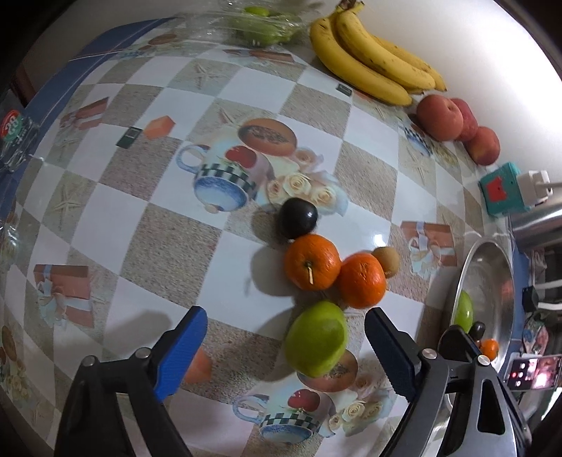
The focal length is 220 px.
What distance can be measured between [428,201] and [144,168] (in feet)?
0.932

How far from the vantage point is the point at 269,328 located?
0.145 m

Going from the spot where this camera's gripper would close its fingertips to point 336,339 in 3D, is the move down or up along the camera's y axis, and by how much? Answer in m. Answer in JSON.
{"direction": "down", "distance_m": 0.021}

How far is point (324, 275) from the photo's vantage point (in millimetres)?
129

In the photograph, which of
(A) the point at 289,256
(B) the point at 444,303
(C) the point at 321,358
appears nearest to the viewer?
(C) the point at 321,358

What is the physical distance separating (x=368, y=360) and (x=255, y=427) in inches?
4.29

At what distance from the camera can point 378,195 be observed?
184mm

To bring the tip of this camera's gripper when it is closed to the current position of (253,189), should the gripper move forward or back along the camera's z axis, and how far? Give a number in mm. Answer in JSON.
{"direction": "forward", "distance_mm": 30}

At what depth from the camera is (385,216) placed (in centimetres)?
18.2

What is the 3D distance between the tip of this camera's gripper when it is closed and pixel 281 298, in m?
0.021

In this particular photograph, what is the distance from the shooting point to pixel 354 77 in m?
0.195

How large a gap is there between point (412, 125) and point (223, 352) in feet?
1.114

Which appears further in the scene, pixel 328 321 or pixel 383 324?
pixel 328 321

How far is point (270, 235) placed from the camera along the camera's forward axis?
0.517 feet

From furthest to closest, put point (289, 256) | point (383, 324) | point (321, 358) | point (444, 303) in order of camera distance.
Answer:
1. point (444, 303)
2. point (289, 256)
3. point (321, 358)
4. point (383, 324)

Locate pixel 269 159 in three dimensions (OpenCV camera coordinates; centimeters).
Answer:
(-1.3, -7.3, 16.8)

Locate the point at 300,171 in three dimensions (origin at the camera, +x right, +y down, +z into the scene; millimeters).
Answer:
(13, -63, 171)

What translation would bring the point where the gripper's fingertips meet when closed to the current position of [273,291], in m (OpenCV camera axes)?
(-0.008, -0.004, 0.020)

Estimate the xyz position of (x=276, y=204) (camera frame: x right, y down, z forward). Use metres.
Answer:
(-0.006, -0.033, 0.162)

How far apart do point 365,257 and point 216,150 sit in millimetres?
143

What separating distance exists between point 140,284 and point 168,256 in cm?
3.1

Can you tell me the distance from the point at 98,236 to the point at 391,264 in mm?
234

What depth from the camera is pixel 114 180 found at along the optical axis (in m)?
0.137

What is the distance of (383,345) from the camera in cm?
8.7

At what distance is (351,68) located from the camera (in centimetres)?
18.7

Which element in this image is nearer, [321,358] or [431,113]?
[321,358]

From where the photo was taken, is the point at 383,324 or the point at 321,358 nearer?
the point at 383,324
